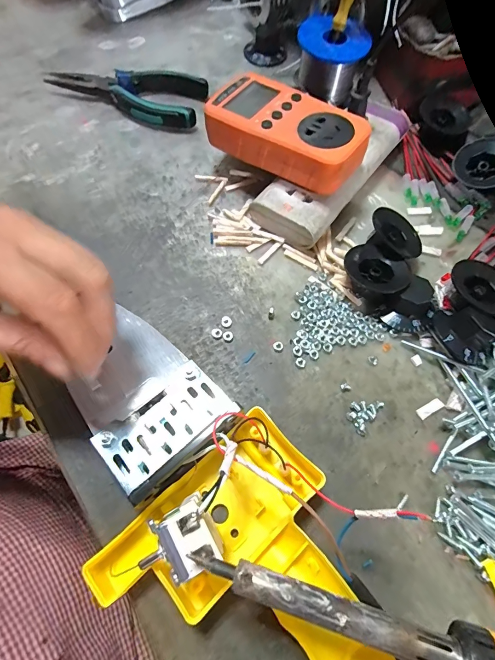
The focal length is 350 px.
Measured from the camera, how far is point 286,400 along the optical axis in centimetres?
24.4

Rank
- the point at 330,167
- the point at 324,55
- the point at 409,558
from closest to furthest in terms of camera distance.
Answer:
the point at 409,558, the point at 330,167, the point at 324,55

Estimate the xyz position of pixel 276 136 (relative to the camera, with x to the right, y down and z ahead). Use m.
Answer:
(0.022, -0.147, 0.267)

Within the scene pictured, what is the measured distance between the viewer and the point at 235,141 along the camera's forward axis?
0.287 meters

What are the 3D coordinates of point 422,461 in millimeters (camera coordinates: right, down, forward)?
(116, 87, 233)

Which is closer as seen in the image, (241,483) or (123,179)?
(241,483)

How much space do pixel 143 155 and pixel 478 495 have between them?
0.381 metres

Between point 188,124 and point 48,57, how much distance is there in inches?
7.77

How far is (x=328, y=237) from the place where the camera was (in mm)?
302

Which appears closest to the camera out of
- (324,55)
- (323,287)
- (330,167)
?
(330,167)

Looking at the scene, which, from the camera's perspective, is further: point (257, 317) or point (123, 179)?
point (123, 179)

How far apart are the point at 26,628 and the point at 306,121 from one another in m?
0.428

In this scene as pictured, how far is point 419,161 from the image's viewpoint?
341 millimetres

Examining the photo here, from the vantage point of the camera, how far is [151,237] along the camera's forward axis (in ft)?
0.978

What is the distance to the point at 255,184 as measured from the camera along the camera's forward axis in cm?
32.7

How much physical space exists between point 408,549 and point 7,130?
477mm

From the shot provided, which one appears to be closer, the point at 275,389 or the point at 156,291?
the point at 275,389

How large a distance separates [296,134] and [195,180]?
104 millimetres

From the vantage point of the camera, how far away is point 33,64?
383 mm

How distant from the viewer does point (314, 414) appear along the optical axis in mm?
242

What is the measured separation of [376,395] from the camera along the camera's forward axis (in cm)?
25.0

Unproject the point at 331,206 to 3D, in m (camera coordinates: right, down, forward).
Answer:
(0.068, -0.100, 0.284)

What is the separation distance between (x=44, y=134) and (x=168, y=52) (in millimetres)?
178
